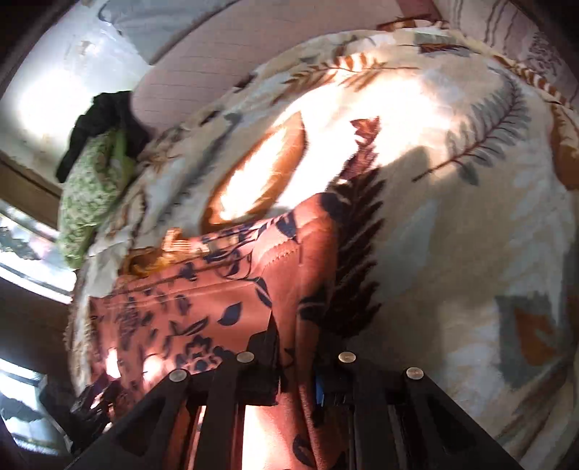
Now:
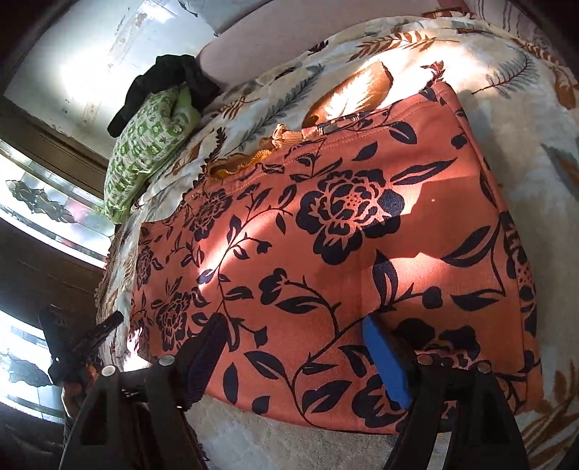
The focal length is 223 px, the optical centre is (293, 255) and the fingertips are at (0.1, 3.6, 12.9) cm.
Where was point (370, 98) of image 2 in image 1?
[271, 186]
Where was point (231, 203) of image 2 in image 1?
[138, 325]
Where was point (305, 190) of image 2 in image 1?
[177, 349]
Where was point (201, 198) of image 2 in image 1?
[123, 296]
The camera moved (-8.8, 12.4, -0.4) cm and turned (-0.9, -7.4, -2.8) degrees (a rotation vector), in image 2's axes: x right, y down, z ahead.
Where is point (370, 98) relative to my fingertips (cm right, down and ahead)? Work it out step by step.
In image 1: (271, 186)
Lens distortion: too large to triangulate
Depth: about 21.5 cm
Right of the camera: about 9.5 cm
Down from the camera: about -19.5 cm
Offset = (right, down, depth) - fingertips = (9.5, -19.5, 21.5) - (0.1, 3.6, 12.9) = (9.4, -23.1, 8.6) cm
Between the fingers? no
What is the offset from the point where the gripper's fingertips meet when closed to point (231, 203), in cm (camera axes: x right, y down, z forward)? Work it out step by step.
In image 1: (138, 325)
Lens distortion: too large to triangulate
Depth: about 22.6 cm
Right of the camera: about -6.6 cm
Down from the camera: about -5.5 cm
Offset = (right, down, depth) - fingertips = (-6.6, -5.5, 22.6) - (0.1, 3.6, 12.9) = (-6.7, -9.1, 9.7) cm
Between the fingers? no
